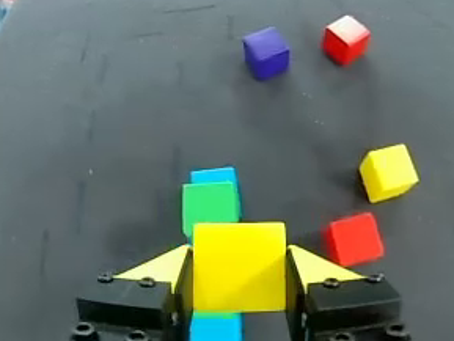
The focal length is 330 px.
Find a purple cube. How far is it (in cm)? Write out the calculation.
Pixel: (266, 51)
Opposite edges: (246, 61), (289, 45)
Size in pixels = sqrt((289 - 246)**2 + (61 - 45)**2) = 46 px
Real size ~ 3.9 cm
Distance = focal length * real size / size in pixels = 330 * 3.9 / 46 = 28.0 cm
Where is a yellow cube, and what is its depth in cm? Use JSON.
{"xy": [388, 172], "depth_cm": 21.7}
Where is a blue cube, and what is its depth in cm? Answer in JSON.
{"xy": [214, 333], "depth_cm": 17.3}
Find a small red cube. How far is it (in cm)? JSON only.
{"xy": [354, 242], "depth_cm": 19.7}
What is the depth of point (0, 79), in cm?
33.3
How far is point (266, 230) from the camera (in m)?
0.109
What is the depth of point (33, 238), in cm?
24.2
